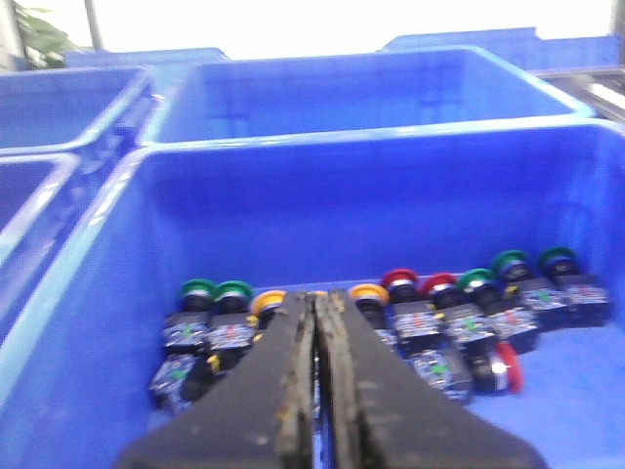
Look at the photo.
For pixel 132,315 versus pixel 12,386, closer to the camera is pixel 12,386.
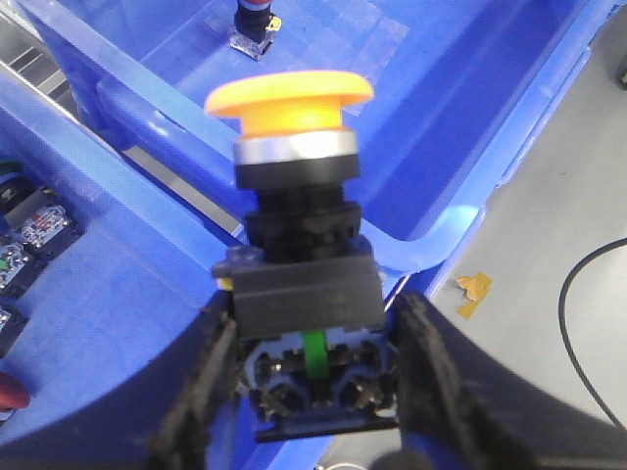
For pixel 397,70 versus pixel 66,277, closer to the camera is pixel 66,277.
